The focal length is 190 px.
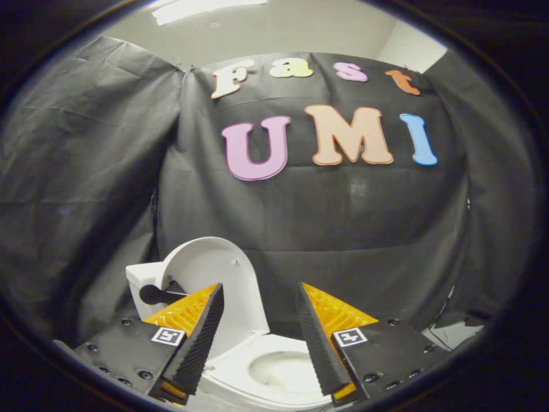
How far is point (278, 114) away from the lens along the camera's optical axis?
2.356 feet

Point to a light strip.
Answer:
(204, 6)

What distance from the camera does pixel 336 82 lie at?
0.68 metres

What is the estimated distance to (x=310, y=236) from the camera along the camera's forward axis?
0.68 m

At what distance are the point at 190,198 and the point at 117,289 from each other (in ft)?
1.84

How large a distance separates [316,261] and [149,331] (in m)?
0.67

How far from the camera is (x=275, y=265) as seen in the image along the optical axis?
68.5 cm

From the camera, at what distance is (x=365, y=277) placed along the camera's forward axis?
0.62 m

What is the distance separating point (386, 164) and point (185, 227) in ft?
2.97

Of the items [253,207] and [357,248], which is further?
[253,207]

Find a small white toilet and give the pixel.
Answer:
(268, 372)

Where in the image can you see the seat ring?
(239, 377)

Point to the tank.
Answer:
[143,285]

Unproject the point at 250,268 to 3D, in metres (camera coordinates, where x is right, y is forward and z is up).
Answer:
(-0.068, 0.513, -0.206)

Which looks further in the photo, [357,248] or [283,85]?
[283,85]

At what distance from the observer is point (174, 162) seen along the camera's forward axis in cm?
80.2

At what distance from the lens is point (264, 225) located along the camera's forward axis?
0.71 meters

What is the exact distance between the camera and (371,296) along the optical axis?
60.7 cm

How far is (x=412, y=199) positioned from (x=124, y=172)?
1168 millimetres

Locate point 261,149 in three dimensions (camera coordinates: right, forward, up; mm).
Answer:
(-51, 741, 270)
